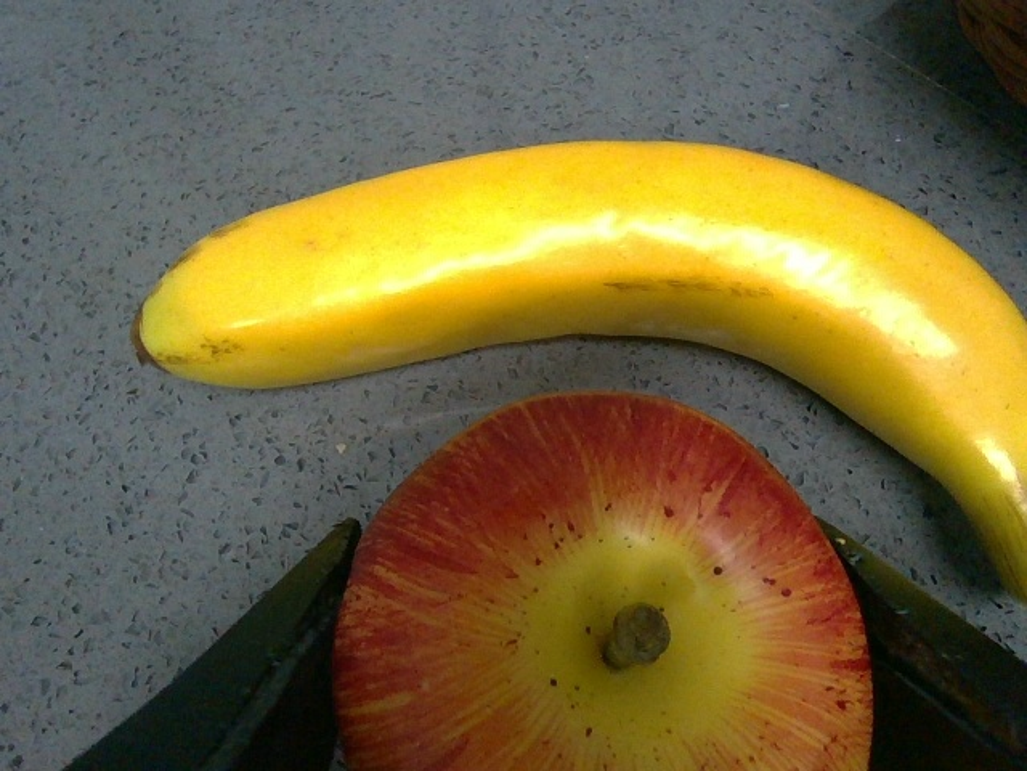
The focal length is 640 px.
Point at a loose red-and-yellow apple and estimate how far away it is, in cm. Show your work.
Position in the image: (604, 595)
Endpoints: (349, 582), (849, 582)
Span in the image = 849 - 349 = 500 px
Physical span: about 5.7 cm
Distance from the camera = focal length * physical span / span in the image = 640 * 5.7 / 500 = 7.3 cm
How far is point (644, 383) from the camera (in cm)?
15.0
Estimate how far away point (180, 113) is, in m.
0.196
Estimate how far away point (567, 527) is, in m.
0.071
